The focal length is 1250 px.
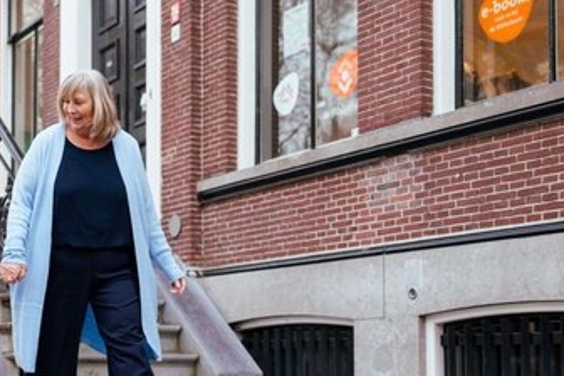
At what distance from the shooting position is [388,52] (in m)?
8.41

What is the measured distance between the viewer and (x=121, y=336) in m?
5.64

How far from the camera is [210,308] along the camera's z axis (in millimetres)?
9830

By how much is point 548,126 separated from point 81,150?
112 inches

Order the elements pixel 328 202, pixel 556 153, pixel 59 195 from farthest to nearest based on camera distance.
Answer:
1. pixel 328 202
2. pixel 556 153
3. pixel 59 195

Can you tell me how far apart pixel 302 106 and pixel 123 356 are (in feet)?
14.6

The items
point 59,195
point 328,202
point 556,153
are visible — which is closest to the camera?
point 59,195

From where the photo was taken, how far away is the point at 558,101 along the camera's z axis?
7.03 metres

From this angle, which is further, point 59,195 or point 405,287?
point 405,287

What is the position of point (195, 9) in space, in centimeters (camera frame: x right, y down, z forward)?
(-74, -152, 1059)

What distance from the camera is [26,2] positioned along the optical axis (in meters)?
15.0

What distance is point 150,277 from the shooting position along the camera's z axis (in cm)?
576

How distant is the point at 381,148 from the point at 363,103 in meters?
0.45

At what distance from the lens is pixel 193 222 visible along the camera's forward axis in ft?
34.1

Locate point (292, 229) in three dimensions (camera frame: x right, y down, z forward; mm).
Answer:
(80, 305, 9266)

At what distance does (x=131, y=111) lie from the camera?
12081mm

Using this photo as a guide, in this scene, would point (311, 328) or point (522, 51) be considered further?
point (311, 328)

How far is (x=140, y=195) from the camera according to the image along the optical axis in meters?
5.72

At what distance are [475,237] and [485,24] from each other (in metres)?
1.46

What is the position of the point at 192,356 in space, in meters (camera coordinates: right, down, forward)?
(-0.65, 1.22, 9.01)

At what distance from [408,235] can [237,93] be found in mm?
2669

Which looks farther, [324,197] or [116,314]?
[324,197]

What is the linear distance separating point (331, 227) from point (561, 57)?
7.20 ft
